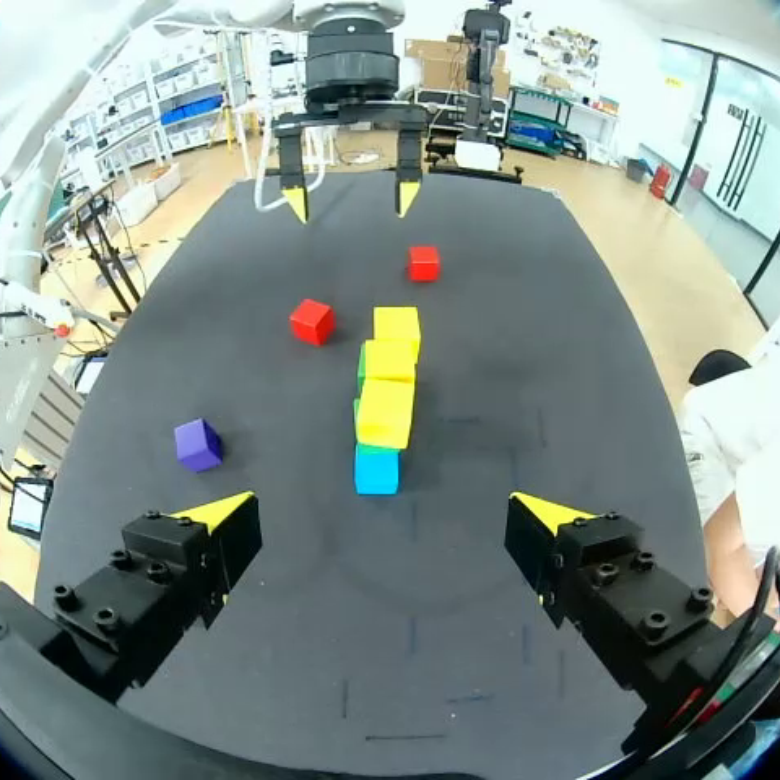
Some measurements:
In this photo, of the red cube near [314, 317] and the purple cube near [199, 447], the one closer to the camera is the purple cube.
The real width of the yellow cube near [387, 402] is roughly 0.030 m.
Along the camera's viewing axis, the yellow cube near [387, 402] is 0.197 m out.
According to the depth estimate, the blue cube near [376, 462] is 0.235 m from the camera.
